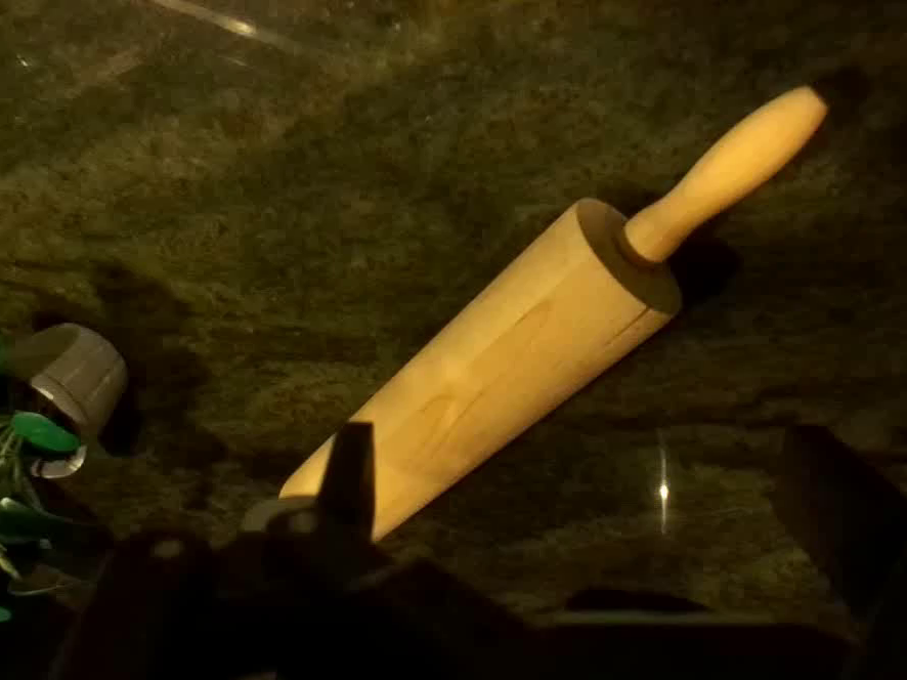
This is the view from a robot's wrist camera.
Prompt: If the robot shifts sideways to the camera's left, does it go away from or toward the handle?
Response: away from

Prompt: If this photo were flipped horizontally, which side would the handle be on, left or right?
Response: left

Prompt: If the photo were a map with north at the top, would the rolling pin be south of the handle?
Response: yes

